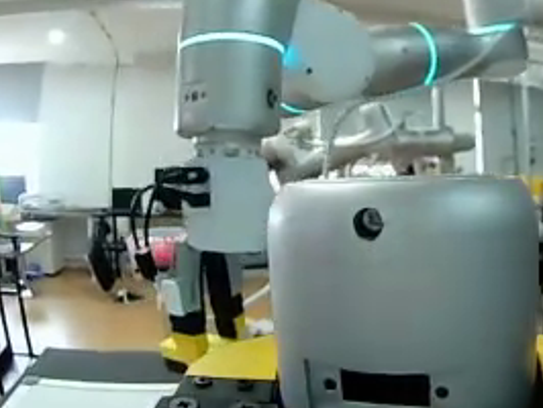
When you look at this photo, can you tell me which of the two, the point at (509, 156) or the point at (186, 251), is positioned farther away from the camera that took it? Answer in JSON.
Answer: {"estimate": "point at (509, 156)"}
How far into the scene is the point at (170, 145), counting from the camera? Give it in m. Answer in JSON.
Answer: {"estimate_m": 4.71}
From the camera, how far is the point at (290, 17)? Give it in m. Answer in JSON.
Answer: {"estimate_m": 0.37}
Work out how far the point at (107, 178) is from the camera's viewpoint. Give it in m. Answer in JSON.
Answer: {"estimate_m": 4.63}
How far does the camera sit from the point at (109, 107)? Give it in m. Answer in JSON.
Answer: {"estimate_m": 4.59}
